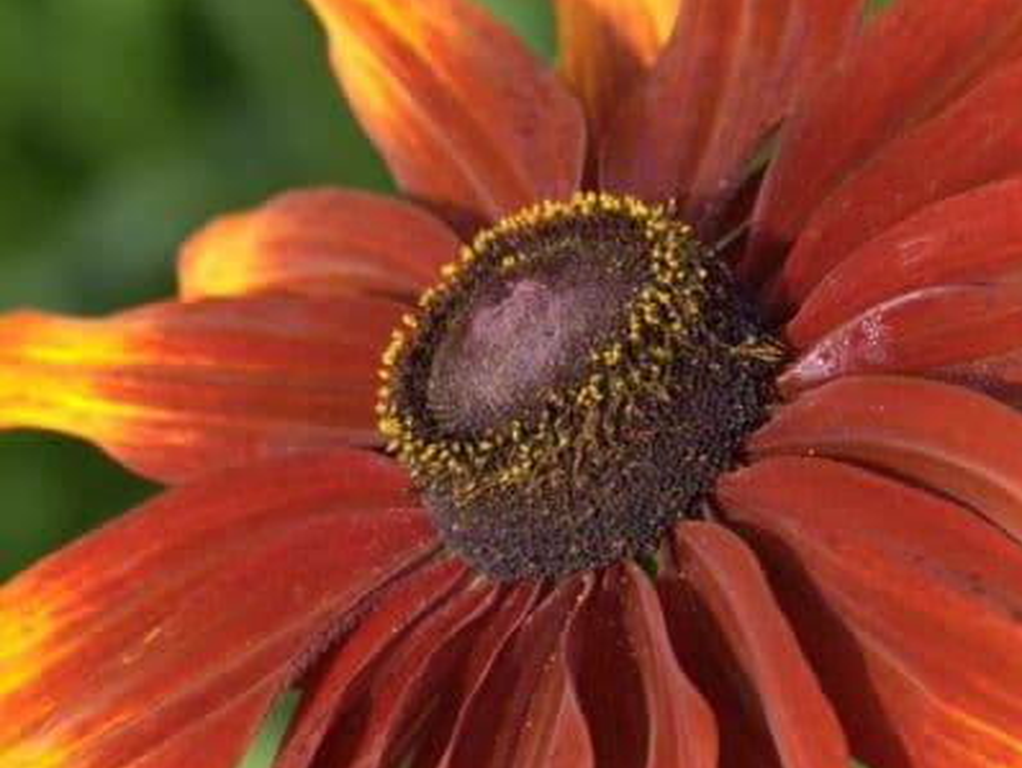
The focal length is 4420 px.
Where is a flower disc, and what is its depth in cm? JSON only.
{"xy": [576, 384], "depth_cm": 22.1}
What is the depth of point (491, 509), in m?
0.223
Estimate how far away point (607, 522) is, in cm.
22.1
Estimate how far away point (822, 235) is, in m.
0.225
